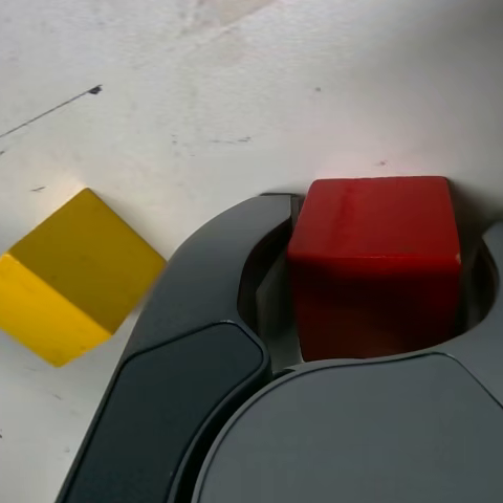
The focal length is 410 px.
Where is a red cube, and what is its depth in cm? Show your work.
Location: (374, 261)
Endpoints: (289, 271), (460, 262)
Size in the image = sqrt((460 - 289)^2 + (271 - 262)^2) = 171 px
Real size: about 3.9 cm
Depth = focal length * real size / size in the image = 410 * 3.9 / 171 = 9.4 cm
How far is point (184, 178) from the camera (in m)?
0.135
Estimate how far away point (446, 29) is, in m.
0.094
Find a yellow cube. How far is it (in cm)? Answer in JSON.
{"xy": [67, 285], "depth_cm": 13.1}
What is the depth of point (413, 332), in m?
0.104
